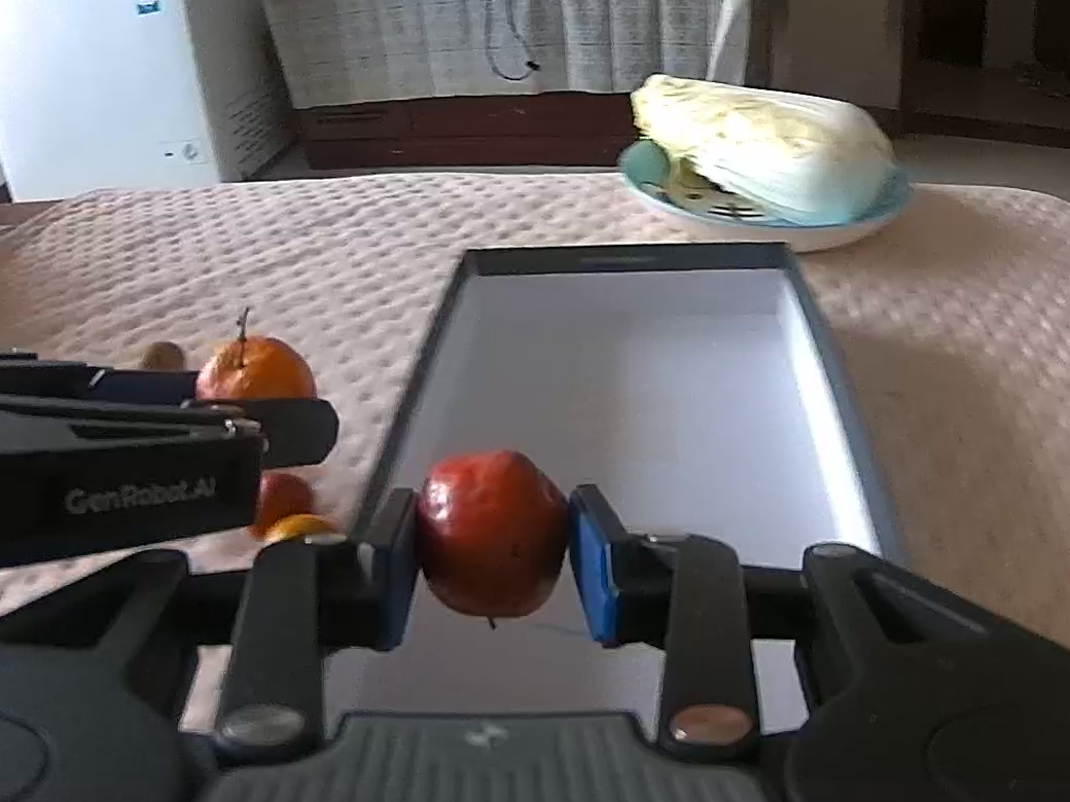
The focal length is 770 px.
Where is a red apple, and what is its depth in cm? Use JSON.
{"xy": [492, 544], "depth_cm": 11.8}
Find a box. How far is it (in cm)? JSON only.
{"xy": [812, 326], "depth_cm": 32.5}
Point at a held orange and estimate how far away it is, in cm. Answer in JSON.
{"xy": [254, 369], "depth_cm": 21.0}
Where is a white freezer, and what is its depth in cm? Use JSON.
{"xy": [97, 37], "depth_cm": 170.2}
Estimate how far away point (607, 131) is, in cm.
179.0
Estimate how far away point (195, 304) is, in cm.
47.0
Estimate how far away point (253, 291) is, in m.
0.48
